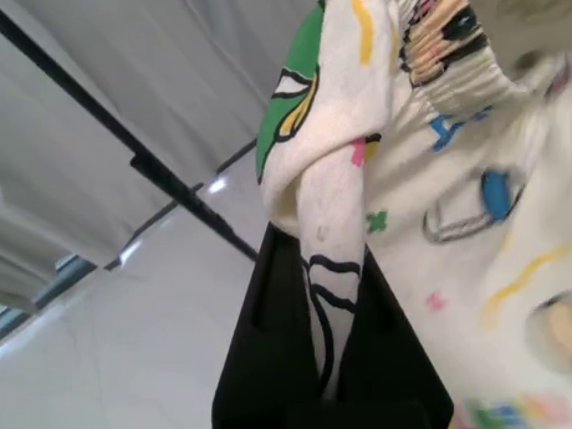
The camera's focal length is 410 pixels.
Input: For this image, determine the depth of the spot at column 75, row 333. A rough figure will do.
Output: 1.6 meters, roughly.
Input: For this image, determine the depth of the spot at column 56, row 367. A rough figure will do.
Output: 1.5 meters, roughly.
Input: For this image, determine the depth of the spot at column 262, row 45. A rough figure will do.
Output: 1.5 meters, roughly.
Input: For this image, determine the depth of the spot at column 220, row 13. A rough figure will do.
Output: 1.3 meters, roughly.
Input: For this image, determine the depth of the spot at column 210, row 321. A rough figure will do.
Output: 1.4 meters, roughly.
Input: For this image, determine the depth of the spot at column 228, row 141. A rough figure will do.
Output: 1.7 meters, roughly.
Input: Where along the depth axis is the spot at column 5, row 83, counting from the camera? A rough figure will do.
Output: 1.2 meters or so.
